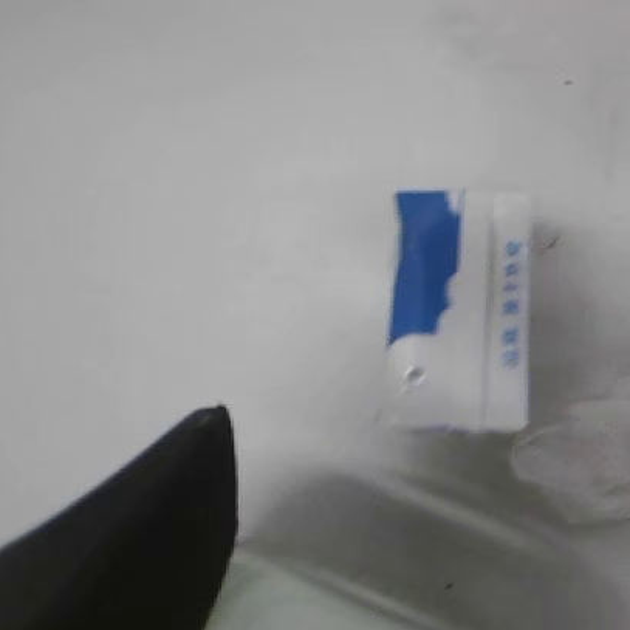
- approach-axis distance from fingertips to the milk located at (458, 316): 0.07 m.
